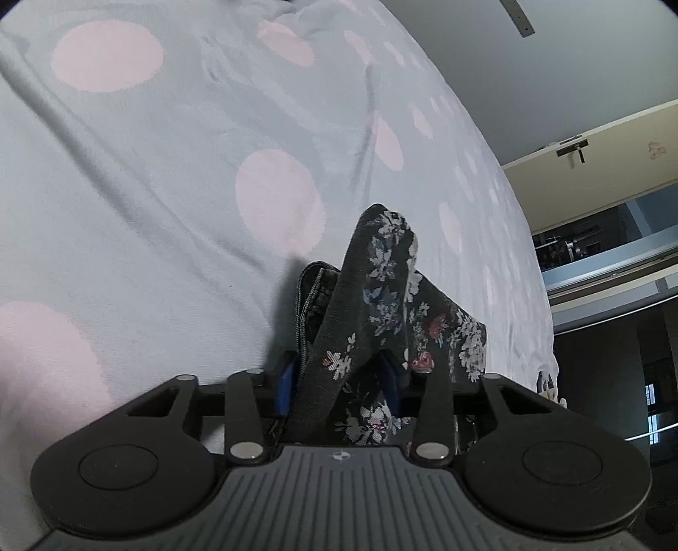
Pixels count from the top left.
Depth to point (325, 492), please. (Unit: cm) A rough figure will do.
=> 5
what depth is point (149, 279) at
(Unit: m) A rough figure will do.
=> 0.12
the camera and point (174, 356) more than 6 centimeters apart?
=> yes
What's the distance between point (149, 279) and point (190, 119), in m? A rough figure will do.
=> 0.10
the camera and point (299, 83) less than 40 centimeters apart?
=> yes
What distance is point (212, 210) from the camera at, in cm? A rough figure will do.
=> 15
